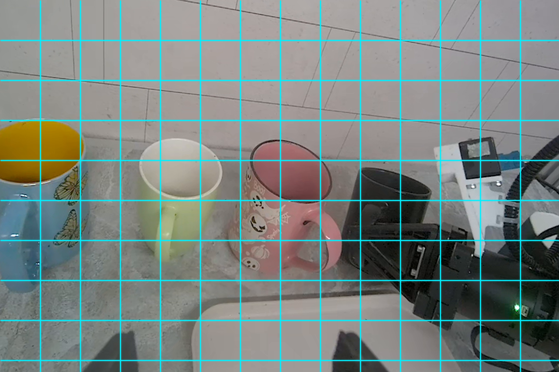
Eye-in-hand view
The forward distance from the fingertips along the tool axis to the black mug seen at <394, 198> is 254 millimeters.
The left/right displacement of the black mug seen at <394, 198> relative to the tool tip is 175 millimeters right.
